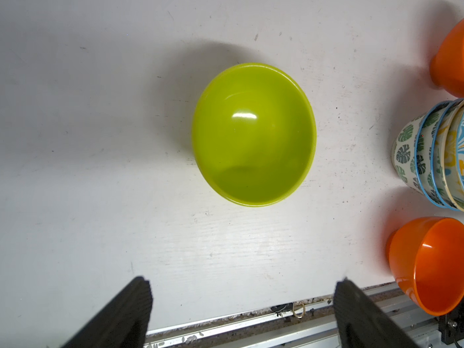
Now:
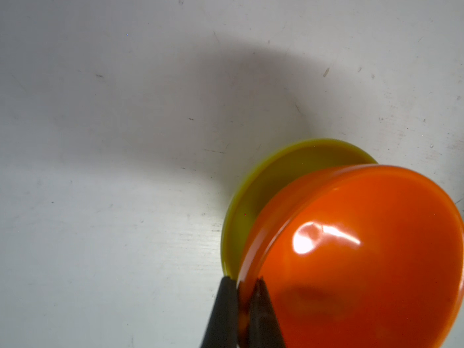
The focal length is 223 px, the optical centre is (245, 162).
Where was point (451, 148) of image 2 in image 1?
[357, 87]
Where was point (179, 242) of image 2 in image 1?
[161, 176]
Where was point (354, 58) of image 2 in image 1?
[275, 26]
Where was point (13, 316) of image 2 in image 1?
[24, 254]
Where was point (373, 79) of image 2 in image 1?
[291, 40]
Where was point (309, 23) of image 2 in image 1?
[237, 2]
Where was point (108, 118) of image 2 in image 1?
[93, 80]
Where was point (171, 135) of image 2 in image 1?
[145, 90]
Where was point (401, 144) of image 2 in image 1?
[321, 86]
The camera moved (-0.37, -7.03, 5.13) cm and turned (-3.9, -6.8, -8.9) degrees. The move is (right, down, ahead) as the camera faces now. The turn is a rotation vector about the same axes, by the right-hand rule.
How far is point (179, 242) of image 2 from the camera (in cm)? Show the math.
Same point in image 1: (161, 176)
Lens distortion: small, but non-square pixels can throw off triangulation
Estimated depth ≈ 17.1 cm
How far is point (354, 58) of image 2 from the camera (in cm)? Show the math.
Same point in image 1: (275, 26)
Lens distortion: small, but non-square pixels can throw off triangulation
Estimated depth ≈ 17.7 cm
